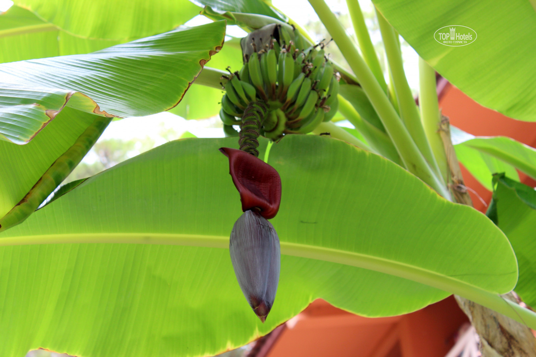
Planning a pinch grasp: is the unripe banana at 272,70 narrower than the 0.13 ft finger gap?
yes
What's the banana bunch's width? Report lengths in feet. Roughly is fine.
1
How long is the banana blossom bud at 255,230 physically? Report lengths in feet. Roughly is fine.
1
